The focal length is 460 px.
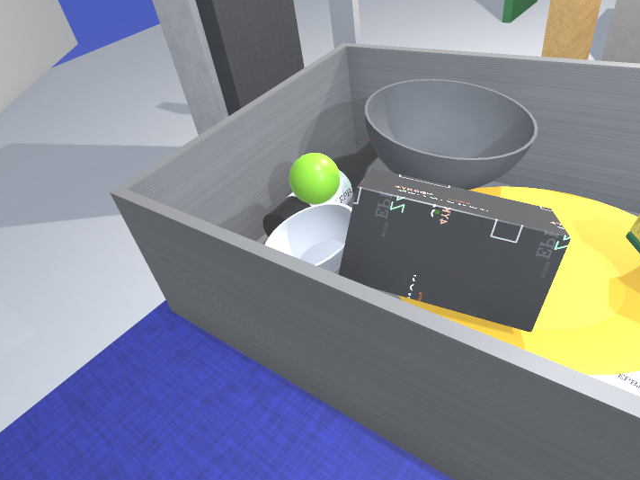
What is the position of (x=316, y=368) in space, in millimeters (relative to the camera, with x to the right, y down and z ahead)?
(-3, 108, 386)

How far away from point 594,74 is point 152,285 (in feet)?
4.83

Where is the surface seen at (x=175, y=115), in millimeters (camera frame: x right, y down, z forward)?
(-874, -754, 2754)

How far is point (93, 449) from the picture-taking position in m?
0.41

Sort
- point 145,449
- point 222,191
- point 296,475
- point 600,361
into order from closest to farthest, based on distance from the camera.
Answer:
1. point 600,361
2. point 296,475
3. point 145,449
4. point 222,191

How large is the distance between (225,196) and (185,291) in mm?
128

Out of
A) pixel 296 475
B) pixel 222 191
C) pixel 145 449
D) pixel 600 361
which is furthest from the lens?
pixel 222 191

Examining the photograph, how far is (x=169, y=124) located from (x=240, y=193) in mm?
2336

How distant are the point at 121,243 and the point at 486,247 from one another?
70.10 inches

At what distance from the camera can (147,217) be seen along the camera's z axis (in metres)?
0.41

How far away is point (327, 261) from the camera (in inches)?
14.98

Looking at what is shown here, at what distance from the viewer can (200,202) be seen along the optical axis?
50.7cm

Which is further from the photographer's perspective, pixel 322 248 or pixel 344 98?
pixel 344 98

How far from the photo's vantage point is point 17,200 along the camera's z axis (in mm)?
2238

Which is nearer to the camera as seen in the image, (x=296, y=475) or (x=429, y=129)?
(x=296, y=475)

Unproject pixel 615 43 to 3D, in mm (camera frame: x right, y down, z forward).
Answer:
(1453, -968, 2307)

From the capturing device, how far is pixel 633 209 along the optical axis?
1.798ft

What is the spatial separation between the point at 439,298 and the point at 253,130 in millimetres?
318

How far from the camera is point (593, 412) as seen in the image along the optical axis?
22.3 centimetres

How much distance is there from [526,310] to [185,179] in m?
0.34

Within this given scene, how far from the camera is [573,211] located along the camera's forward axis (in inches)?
17.78

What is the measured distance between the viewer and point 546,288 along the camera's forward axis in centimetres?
30.7
